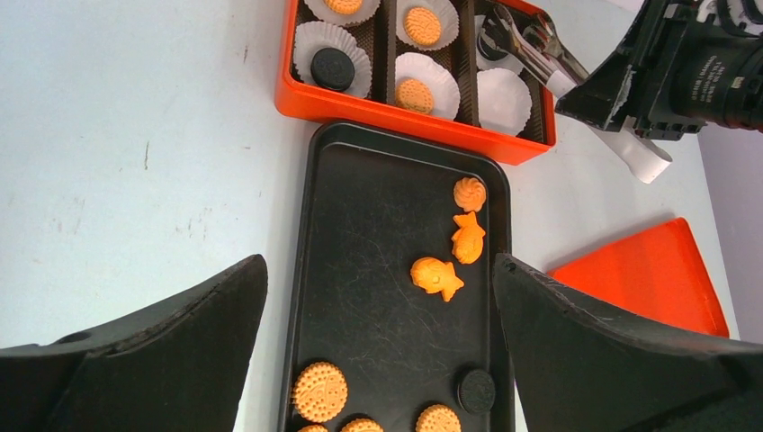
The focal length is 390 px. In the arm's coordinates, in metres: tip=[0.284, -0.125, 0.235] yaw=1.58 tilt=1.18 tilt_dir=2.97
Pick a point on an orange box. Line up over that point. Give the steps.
Orange box: at (309, 103)
Going straight down, the gripper lands at: (280, 297)
Offset right in the image ~ 0.008 m
Offset up in the image ~ 0.174 m
Image right, in the arm's axes = (cos(yaw), sin(yaw)) = (cos(1.58), sin(1.58)) = (-0.009, 1.000)
Image up, in the arm's axes = (-sin(yaw), cos(yaw)) = (-1.000, -0.009)
Move = offset right * image right + offset up * image up = 0.008 * (-0.009, 1.000) + 0.174 * (-1.000, -0.009) = (-0.174, 0.006) m
Goal = tip + move = (0.284, -0.125) + (-0.174, 0.006) = (0.110, -0.119) m
Distance to move = sqrt((-0.174)**2 + 0.006**2) = 0.174 m
Lined up already (within 0.02 m)? 0.174 >= 0.02, so no
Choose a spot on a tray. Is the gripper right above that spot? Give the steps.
Tray: at (404, 339)
Going straight down, the gripper lands at: (280, 297)
Offset right in the image ~ 0.125 m
Offset up in the image ~ -0.039 m
Image right, in the arm's axes = (cos(yaw), sin(yaw)) = (cos(1.58), sin(1.58)) = (-0.009, 1.000)
Image up, in the arm's axes = (-sin(yaw), cos(yaw)) = (-1.000, -0.009)
Move = offset right * image right + offset up * image up = 0.125 * (-0.009, 1.000) + (-0.039) * (-1.000, -0.009) = (0.038, 0.125) m
Goal = tip + move = (0.284, -0.125) + (0.038, 0.125) = (0.322, 0.000) m
Distance to move = sqrt(0.038**2 + 0.125**2) = 0.131 m
Lined up (within 0.02 m)? 0.131 >= 0.02, so no
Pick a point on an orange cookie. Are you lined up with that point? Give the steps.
Orange cookie: at (321, 384)
Going straight down, the gripper lands at: (280, 297)
Offset right in the image ~ 0.038 m
Offset up in the image ~ -0.075 m
Image right, in the arm's axes = (cos(yaw), sin(yaw)) = (cos(1.58), sin(1.58)) = (-0.009, 1.000)
Image up, in the arm's axes = (-sin(yaw), cos(yaw)) = (-1.000, -0.009)
Move = offset right * image right + offset up * image up = 0.038 * (-0.009, 1.000) + (-0.075) * (-1.000, -0.009) = (0.075, 0.039) m
Goal = tip + move = (0.284, -0.125) + (0.075, 0.039) = (0.359, -0.086) m
Distance to move = sqrt(0.075**2 + 0.039**2) = 0.085 m
Lined up (within 0.02 m)? 0.085 >= 0.02, so no
